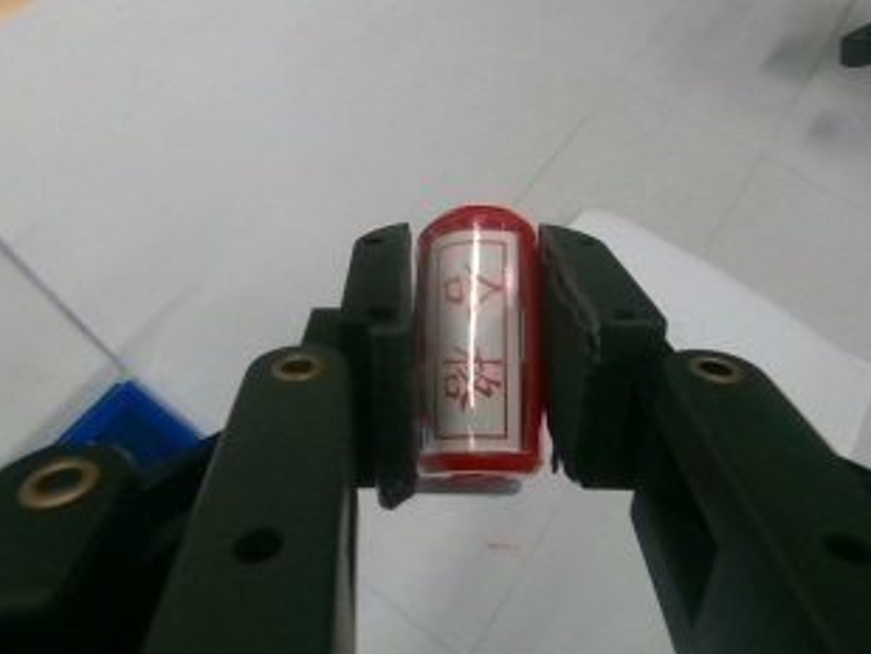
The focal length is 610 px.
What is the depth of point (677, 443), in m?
0.073
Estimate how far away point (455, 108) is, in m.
0.336
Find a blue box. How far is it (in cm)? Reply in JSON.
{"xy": [122, 421], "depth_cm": 22.6}
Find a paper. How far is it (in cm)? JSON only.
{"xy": [737, 322], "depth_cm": 28.2}
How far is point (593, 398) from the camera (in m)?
0.086
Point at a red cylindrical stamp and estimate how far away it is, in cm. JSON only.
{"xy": [477, 342], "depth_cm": 10.2}
